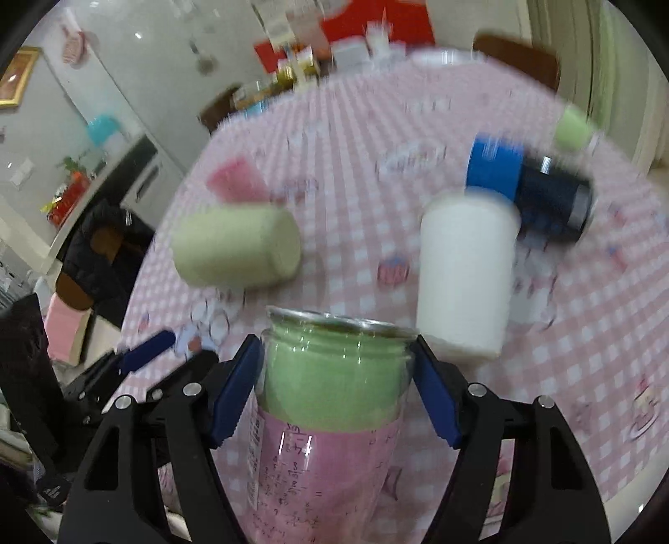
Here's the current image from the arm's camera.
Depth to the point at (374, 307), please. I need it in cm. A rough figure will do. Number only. 20
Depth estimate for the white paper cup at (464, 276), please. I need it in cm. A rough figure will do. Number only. 12
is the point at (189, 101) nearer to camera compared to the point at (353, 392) no
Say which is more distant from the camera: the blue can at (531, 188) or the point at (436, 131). point at (436, 131)
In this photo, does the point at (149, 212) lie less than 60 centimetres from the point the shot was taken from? no
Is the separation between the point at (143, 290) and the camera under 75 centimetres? yes
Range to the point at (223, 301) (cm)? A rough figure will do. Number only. 25
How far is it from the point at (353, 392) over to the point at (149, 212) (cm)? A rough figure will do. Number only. 141
